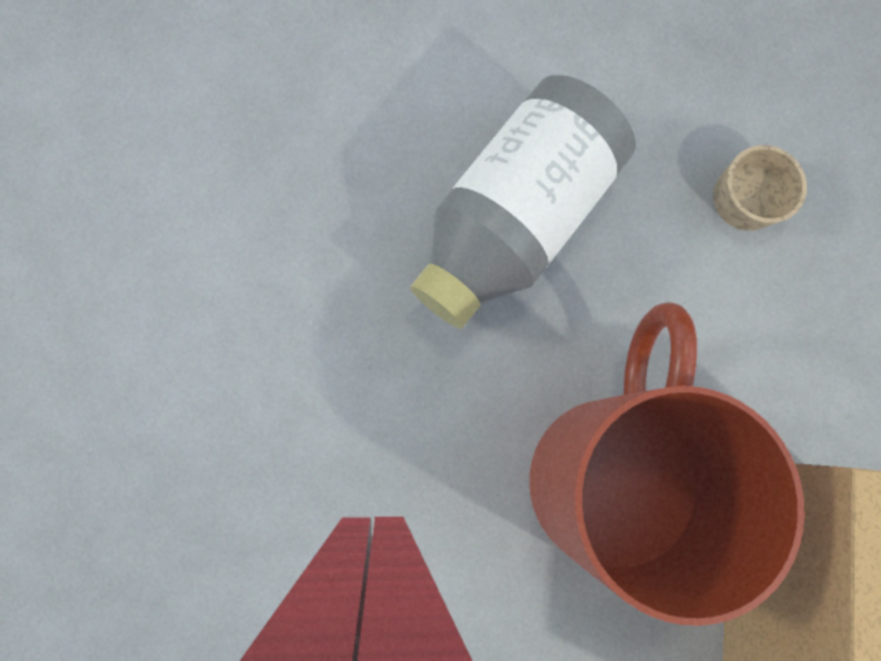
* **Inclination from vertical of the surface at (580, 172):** 59 degrees
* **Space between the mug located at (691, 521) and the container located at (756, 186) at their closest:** 3.0 inches
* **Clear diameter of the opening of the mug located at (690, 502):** 3.0 inches
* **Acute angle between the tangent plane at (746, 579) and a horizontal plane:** 90 degrees
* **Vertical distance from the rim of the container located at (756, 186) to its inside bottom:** 0.6 inches
